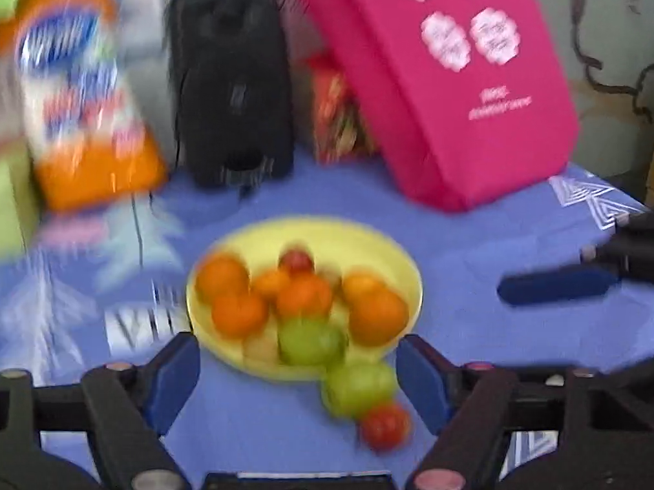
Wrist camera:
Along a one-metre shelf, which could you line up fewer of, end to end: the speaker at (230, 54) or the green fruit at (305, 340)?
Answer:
the speaker
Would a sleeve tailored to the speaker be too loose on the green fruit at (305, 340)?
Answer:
yes
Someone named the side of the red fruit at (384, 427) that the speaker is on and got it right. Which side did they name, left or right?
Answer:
left
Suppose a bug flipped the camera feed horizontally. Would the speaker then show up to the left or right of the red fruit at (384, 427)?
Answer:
right
